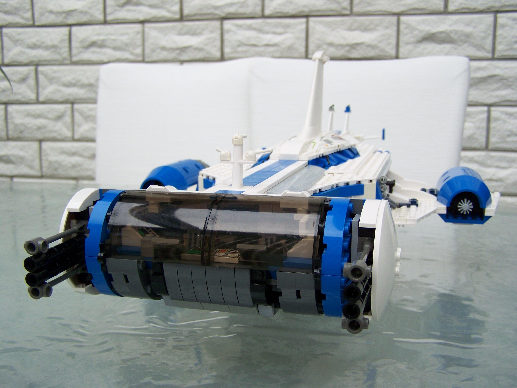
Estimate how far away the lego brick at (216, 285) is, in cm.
30.3
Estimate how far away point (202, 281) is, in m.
0.302
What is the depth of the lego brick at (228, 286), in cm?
30.1
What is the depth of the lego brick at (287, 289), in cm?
29.7
